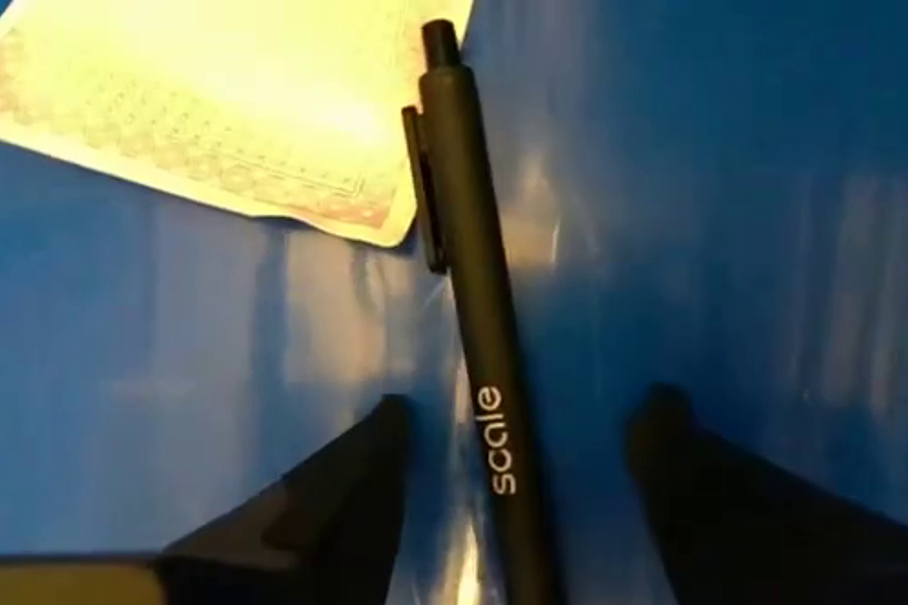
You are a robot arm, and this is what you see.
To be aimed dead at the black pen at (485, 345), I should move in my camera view up.
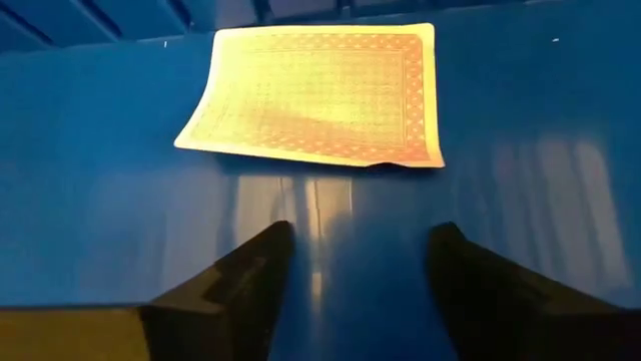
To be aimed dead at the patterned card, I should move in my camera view up.
